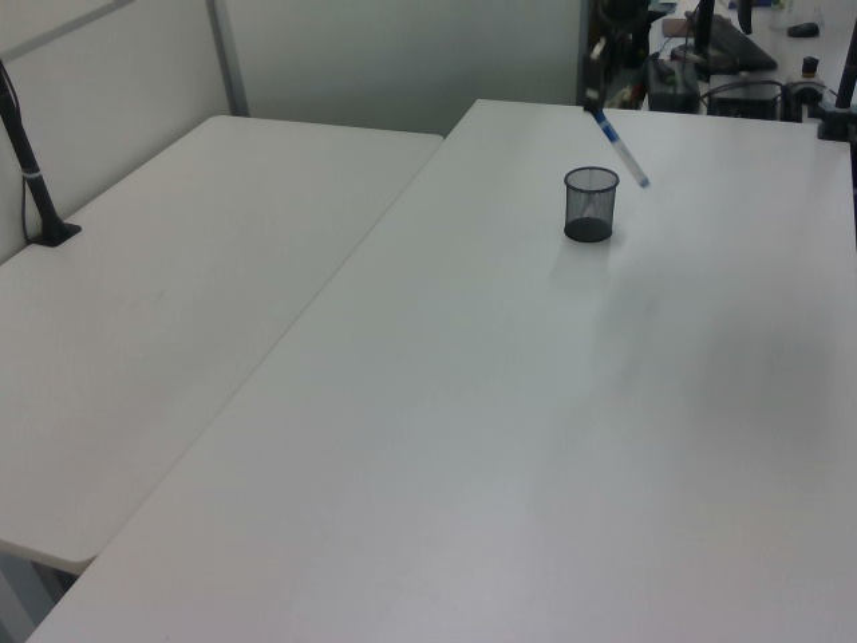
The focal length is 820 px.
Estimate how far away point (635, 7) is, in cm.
106.7
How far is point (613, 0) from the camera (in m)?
1.070
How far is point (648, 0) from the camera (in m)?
1.072
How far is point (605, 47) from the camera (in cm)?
109.7
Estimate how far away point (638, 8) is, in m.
1.070
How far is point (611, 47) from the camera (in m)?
1.105
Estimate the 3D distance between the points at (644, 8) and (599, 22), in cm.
6.0
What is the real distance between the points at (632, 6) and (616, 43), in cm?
5.9
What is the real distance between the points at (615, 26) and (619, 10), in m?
0.021
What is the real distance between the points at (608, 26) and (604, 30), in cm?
0.8
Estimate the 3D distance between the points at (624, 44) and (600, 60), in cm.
7.1
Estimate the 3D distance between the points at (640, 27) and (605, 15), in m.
0.052
